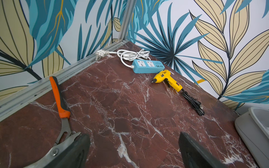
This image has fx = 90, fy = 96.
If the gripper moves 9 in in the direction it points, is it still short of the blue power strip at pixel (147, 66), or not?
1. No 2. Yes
2. Yes
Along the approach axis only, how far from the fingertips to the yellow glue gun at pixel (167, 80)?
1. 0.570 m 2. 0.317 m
2. 0.317 m
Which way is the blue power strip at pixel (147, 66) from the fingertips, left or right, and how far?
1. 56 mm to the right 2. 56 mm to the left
1. 56 mm to the right
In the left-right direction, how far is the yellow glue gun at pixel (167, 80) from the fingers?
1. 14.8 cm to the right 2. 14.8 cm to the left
1. 14.8 cm to the right
